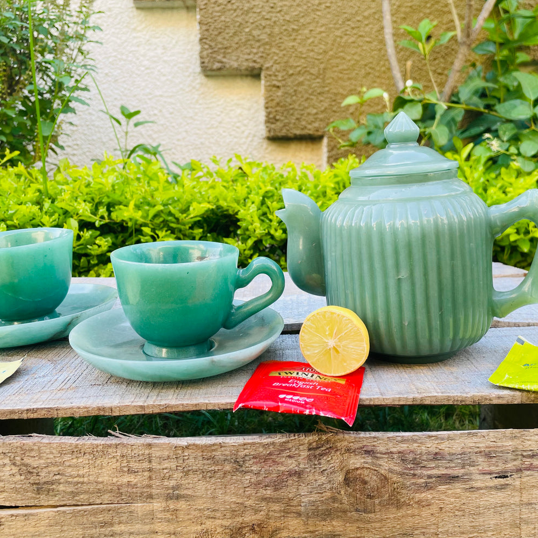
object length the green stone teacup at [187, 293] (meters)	0.101
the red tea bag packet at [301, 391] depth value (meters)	0.426
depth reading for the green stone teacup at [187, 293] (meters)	0.441
